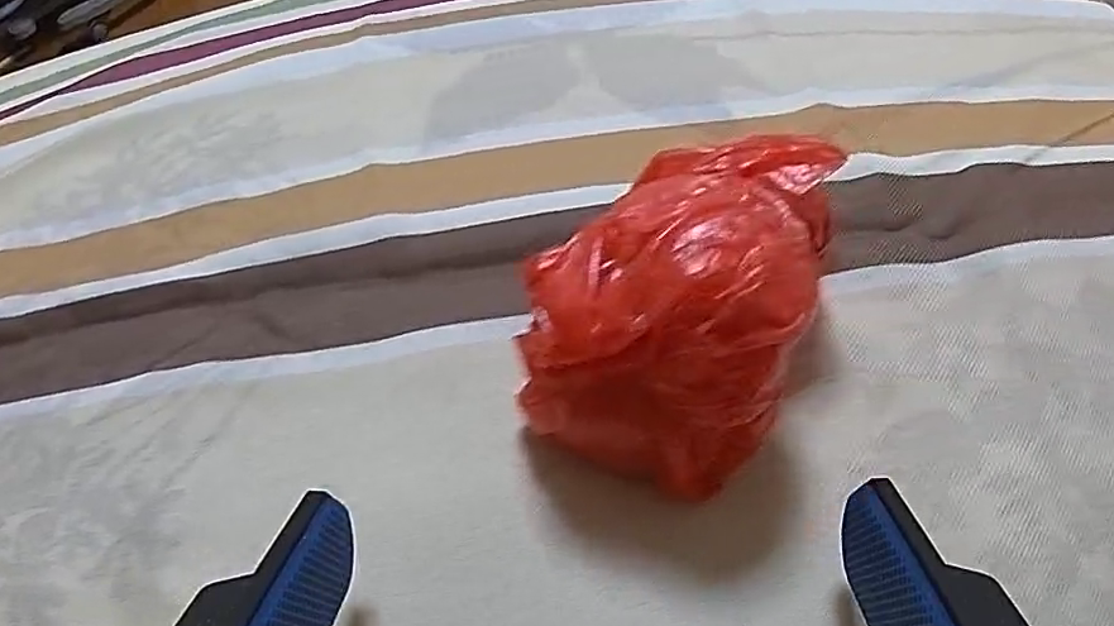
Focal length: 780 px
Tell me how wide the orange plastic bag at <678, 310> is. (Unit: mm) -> 42mm
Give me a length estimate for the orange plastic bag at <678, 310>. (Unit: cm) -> 6cm
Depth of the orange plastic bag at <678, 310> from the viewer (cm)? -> 11cm
